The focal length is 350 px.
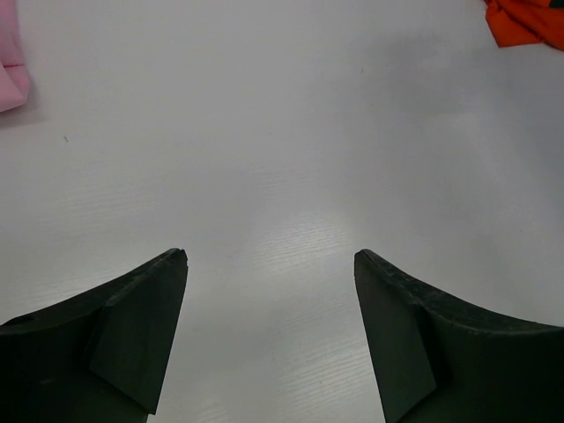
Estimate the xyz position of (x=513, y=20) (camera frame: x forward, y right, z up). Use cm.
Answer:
(57.5, 38.6, 33.0)

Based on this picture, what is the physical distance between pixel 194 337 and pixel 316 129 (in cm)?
27.2

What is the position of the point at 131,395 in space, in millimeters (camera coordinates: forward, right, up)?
(95, -43, -50)

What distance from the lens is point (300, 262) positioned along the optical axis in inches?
14.79

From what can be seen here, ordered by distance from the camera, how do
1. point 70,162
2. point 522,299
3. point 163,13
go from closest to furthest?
point 70,162, point 163,13, point 522,299

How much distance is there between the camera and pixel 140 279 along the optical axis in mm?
104

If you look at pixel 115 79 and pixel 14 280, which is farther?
pixel 115 79

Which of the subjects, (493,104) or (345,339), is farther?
(493,104)

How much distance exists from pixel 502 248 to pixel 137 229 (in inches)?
17.80

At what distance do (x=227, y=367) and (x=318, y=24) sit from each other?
44.1cm

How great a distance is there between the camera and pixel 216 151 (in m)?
0.381

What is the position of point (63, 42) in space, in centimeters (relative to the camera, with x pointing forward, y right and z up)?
(36.5, -23.6, 18.6)

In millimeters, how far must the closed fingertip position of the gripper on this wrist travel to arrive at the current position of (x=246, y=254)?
217

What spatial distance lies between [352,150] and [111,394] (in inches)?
15.34

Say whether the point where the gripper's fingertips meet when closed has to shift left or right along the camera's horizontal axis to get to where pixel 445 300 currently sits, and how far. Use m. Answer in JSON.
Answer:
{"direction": "right", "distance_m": 0.047}

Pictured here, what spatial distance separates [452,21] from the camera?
1.780 ft

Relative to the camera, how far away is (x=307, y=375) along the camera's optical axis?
0.348 m

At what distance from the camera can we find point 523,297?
0.444m

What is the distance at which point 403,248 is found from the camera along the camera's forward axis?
41.4 cm

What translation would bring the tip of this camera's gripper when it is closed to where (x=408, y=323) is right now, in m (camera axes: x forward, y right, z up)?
(-0.064, 0.037, -0.010)

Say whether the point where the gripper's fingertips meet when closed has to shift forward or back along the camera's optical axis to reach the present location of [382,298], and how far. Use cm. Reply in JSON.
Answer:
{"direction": "back", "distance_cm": 4.3}

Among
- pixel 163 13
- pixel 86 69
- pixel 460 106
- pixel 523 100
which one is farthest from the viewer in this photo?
pixel 523 100

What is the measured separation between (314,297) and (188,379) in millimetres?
147

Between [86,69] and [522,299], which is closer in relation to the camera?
[86,69]

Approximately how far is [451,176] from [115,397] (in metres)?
0.472

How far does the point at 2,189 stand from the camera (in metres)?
0.315

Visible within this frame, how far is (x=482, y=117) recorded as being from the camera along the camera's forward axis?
50.6 centimetres
